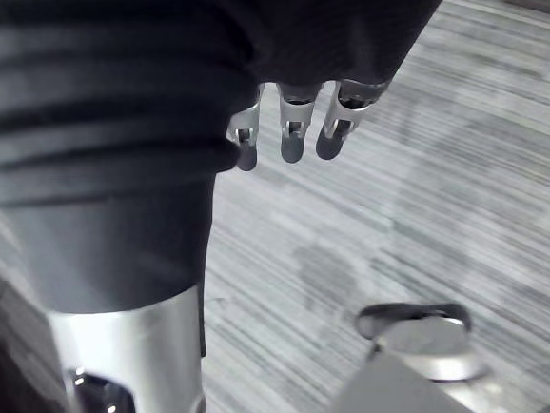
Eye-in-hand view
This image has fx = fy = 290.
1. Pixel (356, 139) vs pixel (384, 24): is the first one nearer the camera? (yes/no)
no
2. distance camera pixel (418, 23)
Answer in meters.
~0.073 m
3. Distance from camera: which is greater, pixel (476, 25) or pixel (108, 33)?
pixel (476, 25)
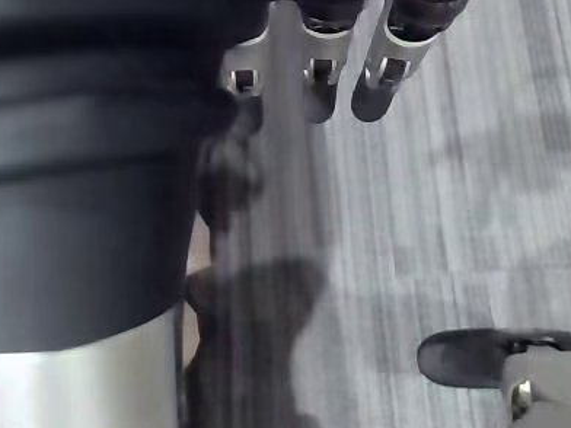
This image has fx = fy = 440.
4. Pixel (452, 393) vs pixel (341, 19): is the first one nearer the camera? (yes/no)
no
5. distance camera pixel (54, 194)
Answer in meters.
~0.048 m
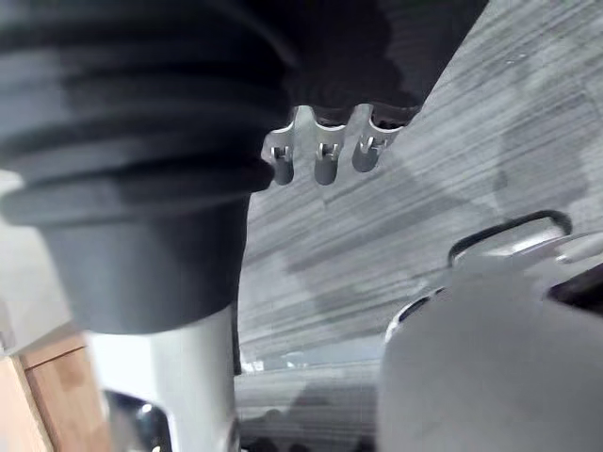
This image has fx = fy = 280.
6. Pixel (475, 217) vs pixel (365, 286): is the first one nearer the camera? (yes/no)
yes
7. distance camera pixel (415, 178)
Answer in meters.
~0.574 m
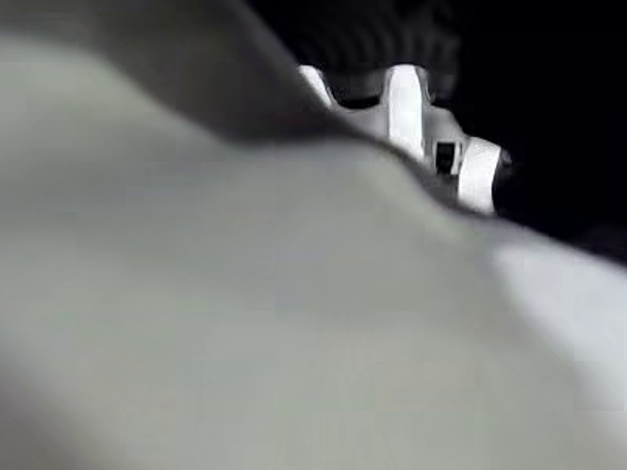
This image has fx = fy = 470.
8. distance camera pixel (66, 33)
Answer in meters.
~0.071 m
